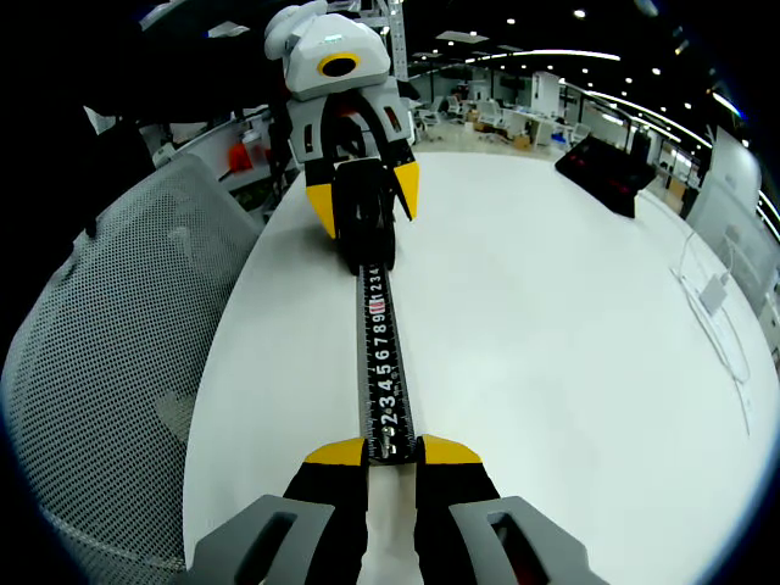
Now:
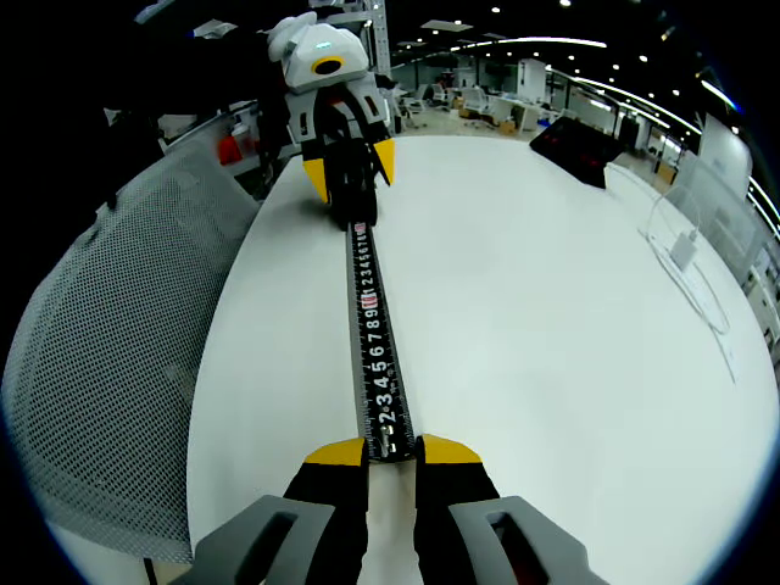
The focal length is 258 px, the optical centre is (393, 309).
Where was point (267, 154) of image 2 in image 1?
[278, 164]
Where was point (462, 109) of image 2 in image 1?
[477, 122]
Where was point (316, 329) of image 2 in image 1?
[319, 411]
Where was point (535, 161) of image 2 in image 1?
[561, 185]
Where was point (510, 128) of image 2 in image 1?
[524, 143]
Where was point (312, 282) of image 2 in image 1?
[315, 343]
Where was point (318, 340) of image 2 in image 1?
[322, 426]
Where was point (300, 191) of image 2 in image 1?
[305, 218]
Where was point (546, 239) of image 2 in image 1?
[585, 289]
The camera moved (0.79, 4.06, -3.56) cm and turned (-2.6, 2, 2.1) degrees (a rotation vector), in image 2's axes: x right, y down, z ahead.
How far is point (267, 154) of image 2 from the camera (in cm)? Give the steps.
In image 1: (278, 164)
Lens distortion: too large to triangulate
Depth by eye ≈ 87.4 cm
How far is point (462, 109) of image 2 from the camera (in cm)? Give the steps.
In image 1: (477, 122)
Lens distortion: too large to triangulate
Depth by eye ≈ 283.2 cm
